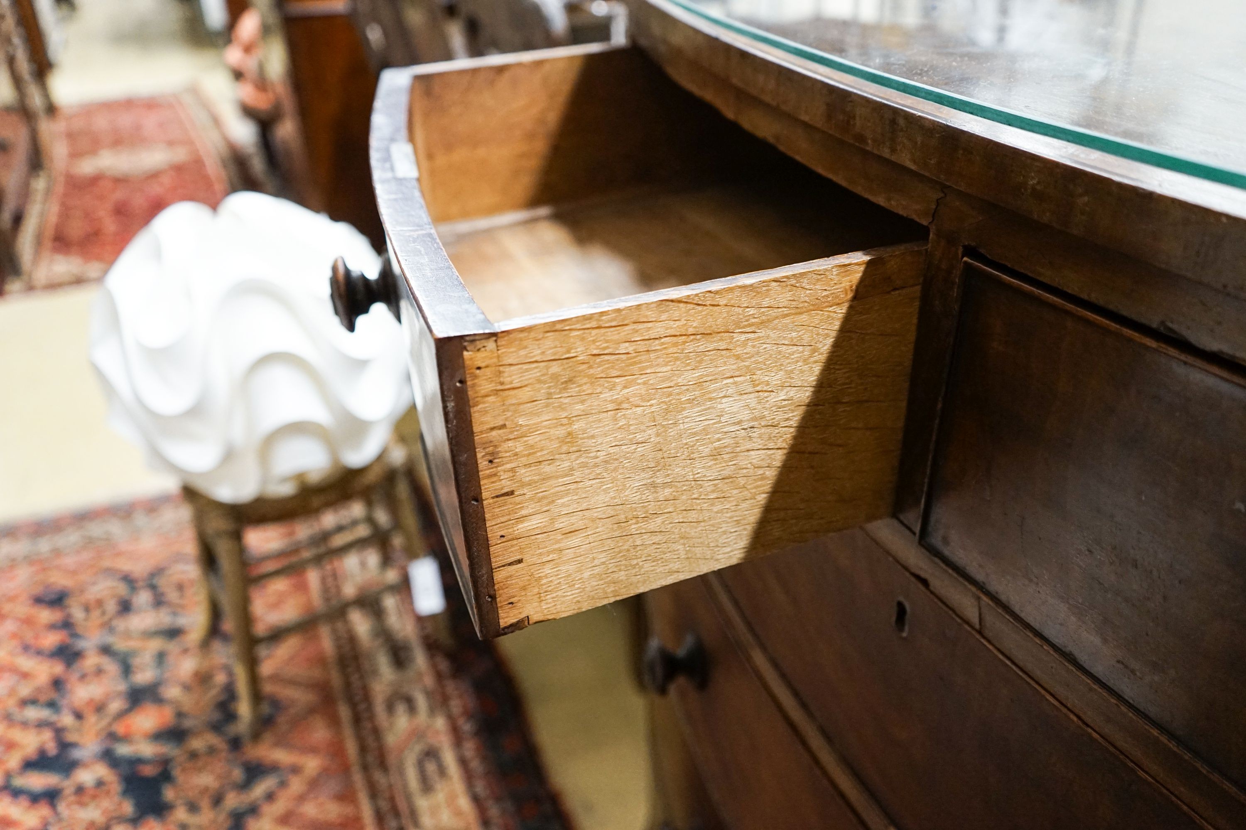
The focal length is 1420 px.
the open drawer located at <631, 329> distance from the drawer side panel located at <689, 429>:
75 mm
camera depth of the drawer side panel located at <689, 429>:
824 mm
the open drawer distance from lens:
789 mm
